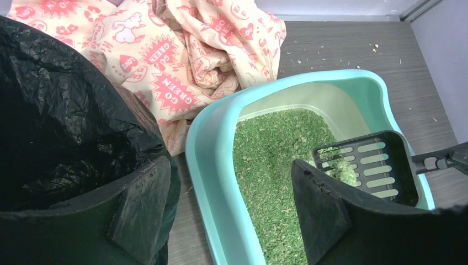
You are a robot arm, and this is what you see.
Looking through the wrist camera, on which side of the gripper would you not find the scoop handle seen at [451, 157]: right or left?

Left.

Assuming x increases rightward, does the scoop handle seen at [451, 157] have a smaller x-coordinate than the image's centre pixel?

No.

